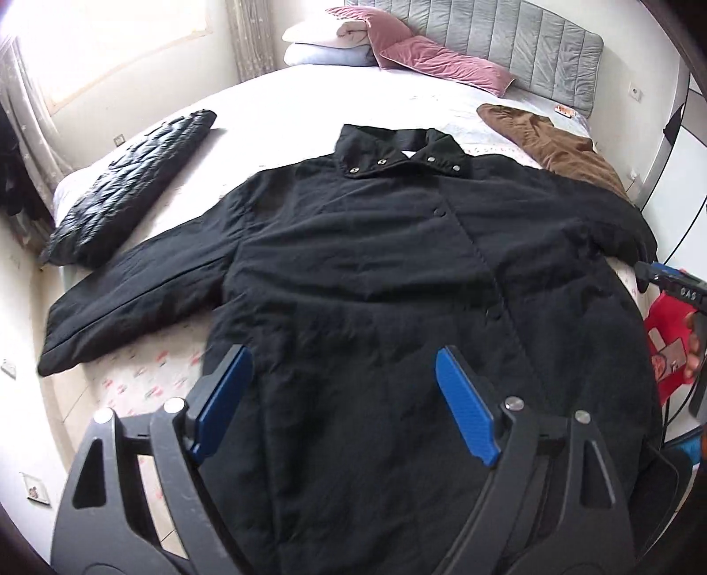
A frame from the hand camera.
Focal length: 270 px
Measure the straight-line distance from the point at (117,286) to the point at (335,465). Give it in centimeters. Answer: 33.6 centimeters
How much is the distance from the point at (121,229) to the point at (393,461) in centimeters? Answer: 51.3 centimeters
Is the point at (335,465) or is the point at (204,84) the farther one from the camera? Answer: the point at (204,84)
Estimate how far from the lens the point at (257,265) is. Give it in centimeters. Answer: 29.3 centimeters
